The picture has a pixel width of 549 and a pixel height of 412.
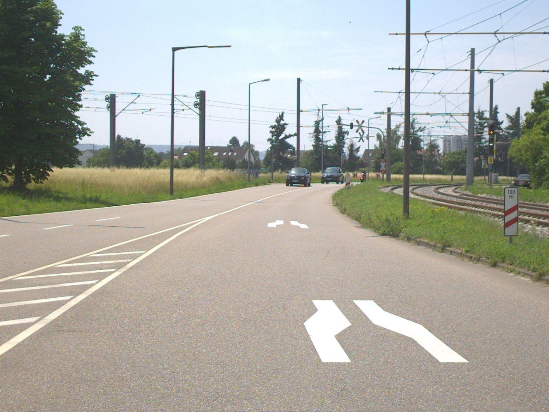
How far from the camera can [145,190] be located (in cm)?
6456

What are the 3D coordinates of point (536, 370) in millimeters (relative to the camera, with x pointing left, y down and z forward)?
(-2169, 1350, 9705)

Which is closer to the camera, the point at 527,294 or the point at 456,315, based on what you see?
the point at 456,315

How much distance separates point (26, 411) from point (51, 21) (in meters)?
47.2

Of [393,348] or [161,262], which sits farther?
[161,262]

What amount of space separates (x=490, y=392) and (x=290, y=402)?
153cm

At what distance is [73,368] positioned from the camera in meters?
9.48

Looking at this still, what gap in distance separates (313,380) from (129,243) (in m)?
17.1

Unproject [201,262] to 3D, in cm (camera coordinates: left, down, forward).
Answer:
(131, 101, 2107)

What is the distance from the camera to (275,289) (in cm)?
1638

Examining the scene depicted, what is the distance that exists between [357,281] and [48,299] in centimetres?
522

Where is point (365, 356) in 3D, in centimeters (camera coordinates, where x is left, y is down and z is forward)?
(-81, 133, 1045)

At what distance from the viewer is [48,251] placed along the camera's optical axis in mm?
22965

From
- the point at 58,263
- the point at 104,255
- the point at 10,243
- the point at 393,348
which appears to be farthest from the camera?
the point at 10,243

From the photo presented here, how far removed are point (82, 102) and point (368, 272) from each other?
120 ft

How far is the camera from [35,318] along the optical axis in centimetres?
1275

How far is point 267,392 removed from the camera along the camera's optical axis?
8.57 m

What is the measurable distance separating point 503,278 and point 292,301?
505 cm

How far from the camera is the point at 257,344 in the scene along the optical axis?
10.9 meters

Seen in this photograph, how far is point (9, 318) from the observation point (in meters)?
12.6

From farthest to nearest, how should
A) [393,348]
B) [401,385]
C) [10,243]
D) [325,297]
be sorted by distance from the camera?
[10,243]
[325,297]
[393,348]
[401,385]

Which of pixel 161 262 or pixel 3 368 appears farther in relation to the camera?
pixel 161 262

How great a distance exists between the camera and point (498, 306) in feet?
47.9
